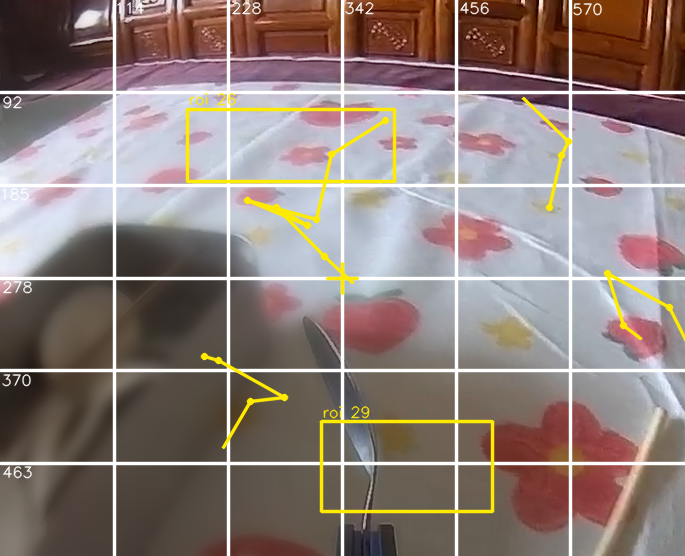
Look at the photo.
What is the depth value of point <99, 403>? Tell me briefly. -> Depth: 23.7 centimeters.
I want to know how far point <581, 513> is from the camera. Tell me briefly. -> It's about 20.0 centimeters away.
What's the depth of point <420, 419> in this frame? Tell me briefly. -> Maybe 24.7 centimeters.
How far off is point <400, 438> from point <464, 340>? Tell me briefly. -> Around 7.1 centimeters.
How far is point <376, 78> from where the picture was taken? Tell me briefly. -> About 110.6 centimeters from the camera.
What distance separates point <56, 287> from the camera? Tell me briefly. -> 29.3 centimeters.
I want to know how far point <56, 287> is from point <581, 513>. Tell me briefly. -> 28.1 centimeters
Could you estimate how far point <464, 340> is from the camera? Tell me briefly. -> It's roughly 28.8 centimeters from the lens.
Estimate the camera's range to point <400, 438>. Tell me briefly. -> Estimated at 23.9 centimeters.
